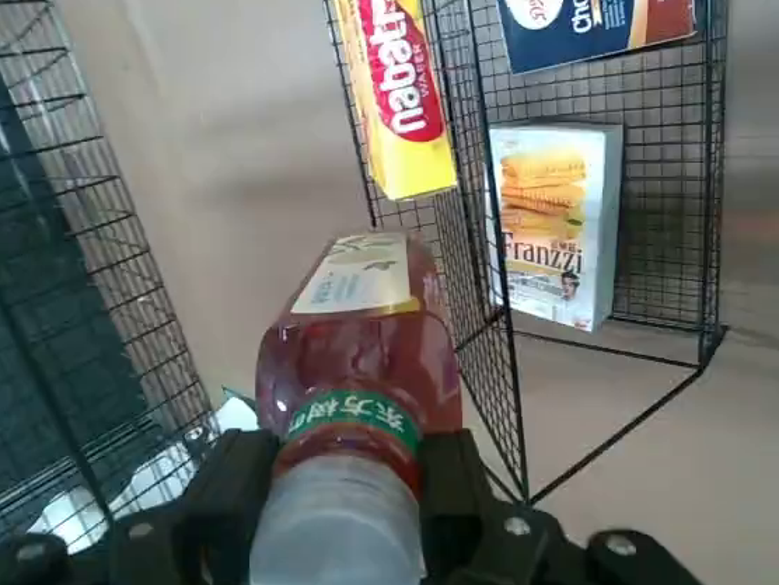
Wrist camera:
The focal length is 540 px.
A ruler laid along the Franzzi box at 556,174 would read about 0.158 m.
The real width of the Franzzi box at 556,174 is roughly 0.087 m.
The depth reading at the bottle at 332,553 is 0.107 m.
